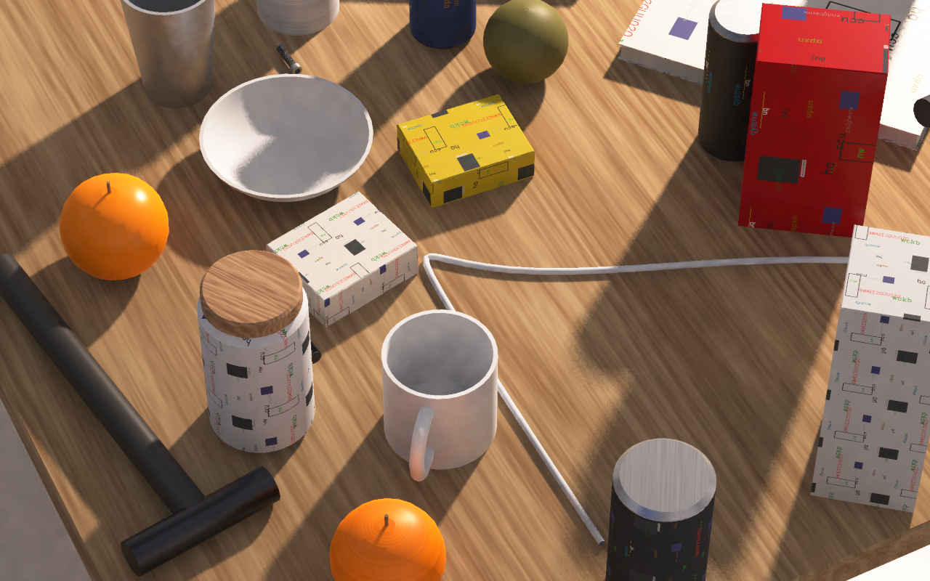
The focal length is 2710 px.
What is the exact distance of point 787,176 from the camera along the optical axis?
77.95 inches

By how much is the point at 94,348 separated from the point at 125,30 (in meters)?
0.331

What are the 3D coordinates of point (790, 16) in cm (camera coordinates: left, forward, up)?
(-23.2, 192.9, 19.5)

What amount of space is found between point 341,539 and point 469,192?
374mm

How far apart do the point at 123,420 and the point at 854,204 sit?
0.557 m

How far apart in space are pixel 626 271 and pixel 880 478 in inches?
10.63

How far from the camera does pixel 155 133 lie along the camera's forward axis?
209.1 cm

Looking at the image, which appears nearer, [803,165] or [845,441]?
[845,441]

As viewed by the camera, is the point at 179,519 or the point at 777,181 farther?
the point at 777,181

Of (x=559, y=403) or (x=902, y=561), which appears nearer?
(x=559, y=403)

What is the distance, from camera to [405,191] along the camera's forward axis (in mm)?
2052

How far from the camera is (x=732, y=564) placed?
1.824 metres

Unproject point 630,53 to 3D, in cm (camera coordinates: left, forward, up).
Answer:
(-13.0, 213.8, 18.7)

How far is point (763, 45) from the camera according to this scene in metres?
1.909

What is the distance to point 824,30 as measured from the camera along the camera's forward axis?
1919 millimetres

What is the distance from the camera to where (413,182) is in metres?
2.057

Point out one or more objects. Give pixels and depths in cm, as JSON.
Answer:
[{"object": "mug", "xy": [439, 370], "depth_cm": 191.5}, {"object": "jar", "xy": [256, 351], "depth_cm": 179.7}]

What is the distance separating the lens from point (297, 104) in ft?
6.868
